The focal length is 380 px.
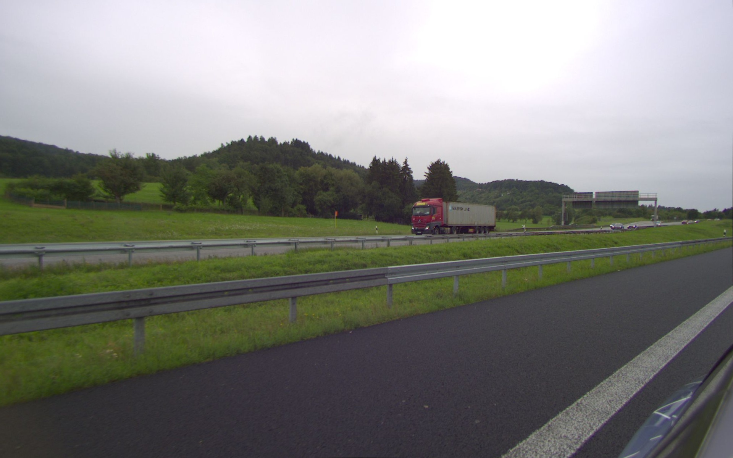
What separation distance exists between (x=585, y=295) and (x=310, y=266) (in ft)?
20.4

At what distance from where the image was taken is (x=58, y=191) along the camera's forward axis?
134 ft

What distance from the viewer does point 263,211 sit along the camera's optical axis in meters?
67.9

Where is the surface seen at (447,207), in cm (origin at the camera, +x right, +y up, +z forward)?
(940, 184, 4162)

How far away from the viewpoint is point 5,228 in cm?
2401

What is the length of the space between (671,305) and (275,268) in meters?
8.06

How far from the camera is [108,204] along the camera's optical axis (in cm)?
4278

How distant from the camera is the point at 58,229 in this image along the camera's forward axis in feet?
83.5

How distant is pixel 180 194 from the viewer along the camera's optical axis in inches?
2152

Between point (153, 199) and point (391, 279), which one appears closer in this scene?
point (391, 279)

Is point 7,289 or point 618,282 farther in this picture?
point 618,282

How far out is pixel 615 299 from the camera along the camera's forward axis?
7.77m

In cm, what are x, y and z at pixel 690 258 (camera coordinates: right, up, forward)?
(1566, -155, 1805)

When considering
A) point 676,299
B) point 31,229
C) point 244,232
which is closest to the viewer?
point 676,299

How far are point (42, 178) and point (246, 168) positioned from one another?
103ft

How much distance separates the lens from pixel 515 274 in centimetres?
1089

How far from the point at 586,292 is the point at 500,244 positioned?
25.8 ft

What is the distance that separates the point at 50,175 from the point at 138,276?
147 ft

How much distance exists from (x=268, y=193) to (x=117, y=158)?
2634cm

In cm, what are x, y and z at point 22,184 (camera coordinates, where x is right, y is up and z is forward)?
(-3473, 393, 3879)

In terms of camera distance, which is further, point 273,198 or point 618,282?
point 273,198

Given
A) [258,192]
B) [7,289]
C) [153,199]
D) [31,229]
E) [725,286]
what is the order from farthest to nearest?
[258,192]
[153,199]
[31,229]
[725,286]
[7,289]

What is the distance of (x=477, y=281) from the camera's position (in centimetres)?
990
